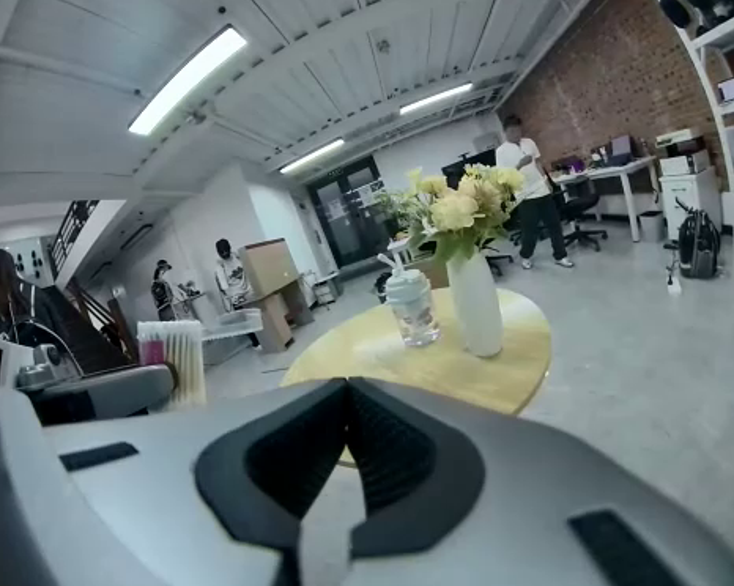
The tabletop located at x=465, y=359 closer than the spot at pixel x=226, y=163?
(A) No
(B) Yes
B
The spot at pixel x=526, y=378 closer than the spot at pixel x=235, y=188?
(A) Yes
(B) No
A
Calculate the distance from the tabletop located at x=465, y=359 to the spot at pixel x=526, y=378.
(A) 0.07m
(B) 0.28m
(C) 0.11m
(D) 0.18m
C
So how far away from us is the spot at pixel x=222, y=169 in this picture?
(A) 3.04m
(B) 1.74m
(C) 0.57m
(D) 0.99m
A
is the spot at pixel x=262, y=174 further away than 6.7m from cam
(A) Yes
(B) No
B
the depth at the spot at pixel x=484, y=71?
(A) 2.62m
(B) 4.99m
A
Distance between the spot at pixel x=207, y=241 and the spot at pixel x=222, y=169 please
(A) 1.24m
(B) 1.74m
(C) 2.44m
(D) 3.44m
A
